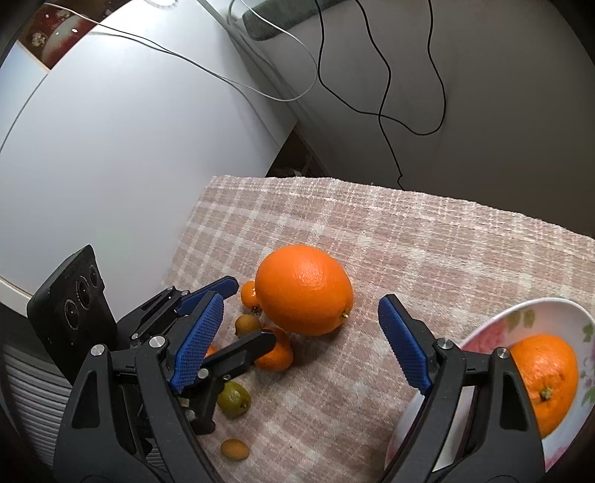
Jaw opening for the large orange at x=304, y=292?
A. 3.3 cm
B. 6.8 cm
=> B
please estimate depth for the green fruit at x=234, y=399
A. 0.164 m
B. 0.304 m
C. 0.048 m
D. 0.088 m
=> A
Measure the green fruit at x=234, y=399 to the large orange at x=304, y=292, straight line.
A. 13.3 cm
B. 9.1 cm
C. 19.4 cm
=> A
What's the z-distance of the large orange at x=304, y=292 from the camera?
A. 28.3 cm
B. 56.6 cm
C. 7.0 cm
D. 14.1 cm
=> D
